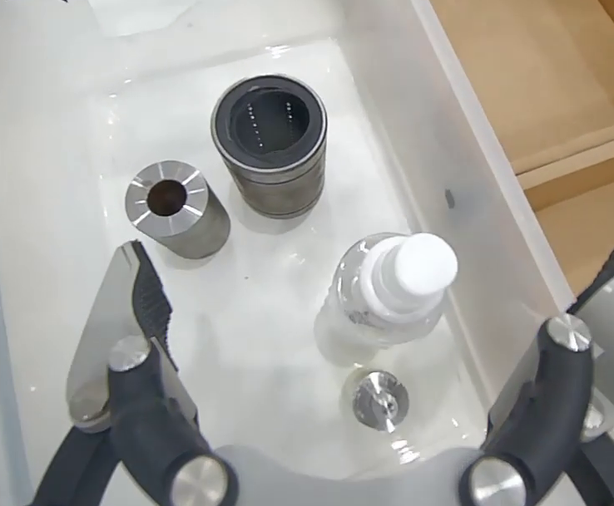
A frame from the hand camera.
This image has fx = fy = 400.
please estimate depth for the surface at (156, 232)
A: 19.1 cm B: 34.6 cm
A
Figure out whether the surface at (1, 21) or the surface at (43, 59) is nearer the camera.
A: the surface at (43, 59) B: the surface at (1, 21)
B
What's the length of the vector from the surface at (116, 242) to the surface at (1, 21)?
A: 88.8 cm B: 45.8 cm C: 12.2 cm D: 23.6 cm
C
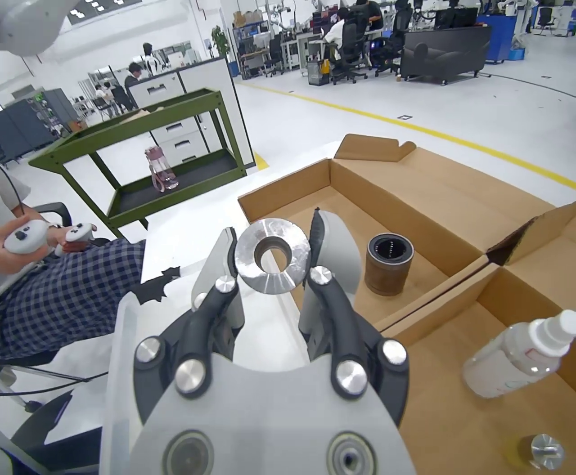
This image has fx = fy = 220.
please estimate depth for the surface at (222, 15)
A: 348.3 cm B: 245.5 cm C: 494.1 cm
C
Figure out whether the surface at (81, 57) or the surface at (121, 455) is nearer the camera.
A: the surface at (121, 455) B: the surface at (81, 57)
A
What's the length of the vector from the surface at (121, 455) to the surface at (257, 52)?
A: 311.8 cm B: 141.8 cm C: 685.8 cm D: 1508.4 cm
C
